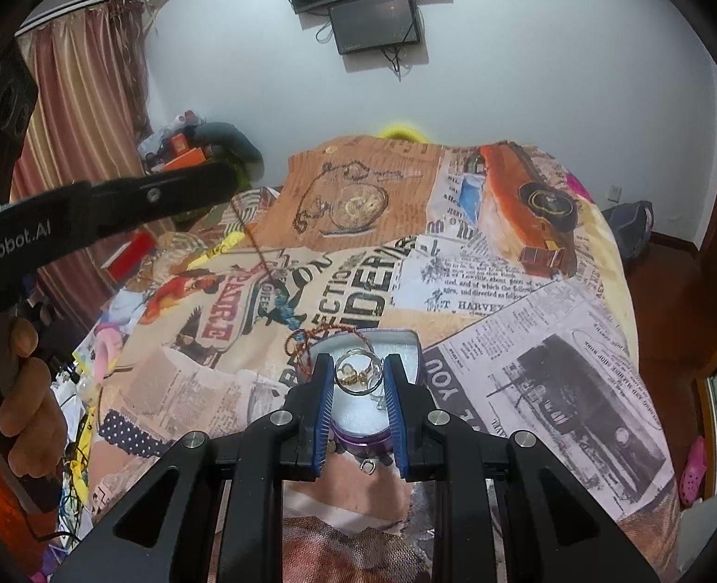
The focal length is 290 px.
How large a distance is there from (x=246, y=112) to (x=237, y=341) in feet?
5.552

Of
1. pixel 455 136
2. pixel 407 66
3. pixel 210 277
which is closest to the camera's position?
pixel 210 277

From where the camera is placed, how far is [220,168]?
0.095 meters

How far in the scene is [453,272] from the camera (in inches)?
11.99

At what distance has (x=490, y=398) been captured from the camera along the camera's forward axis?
195 millimetres

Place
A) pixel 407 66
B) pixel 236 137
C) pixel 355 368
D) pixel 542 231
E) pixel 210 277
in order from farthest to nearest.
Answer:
1. pixel 236 137
2. pixel 407 66
3. pixel 542 231
4. pixel 210 277
5. pixel 355 368

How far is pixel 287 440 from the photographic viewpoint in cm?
7.0

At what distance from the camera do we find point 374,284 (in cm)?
31.4

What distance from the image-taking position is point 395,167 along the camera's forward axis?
0.629 meters

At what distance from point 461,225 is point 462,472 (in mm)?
472

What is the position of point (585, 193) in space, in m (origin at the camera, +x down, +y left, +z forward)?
(-0.242, -0.559, 0.508)

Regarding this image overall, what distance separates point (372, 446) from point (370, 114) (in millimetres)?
1484

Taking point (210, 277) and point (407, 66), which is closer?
point (210, 277)

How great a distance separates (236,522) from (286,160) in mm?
1828

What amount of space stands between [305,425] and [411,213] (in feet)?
1.631

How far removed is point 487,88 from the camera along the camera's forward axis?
976 millimetres

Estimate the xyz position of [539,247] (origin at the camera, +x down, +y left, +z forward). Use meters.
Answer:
(-0.085, -0.346, 0.465)

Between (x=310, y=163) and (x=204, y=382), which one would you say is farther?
(x=310, y=163)

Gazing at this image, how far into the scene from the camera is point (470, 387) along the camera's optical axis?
208 mm

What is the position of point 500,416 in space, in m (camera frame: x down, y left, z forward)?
(0.093, -0.106, 0.180)

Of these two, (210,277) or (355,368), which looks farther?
(210,277)

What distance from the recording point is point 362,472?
0.564 feet

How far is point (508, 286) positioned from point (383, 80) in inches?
51.74
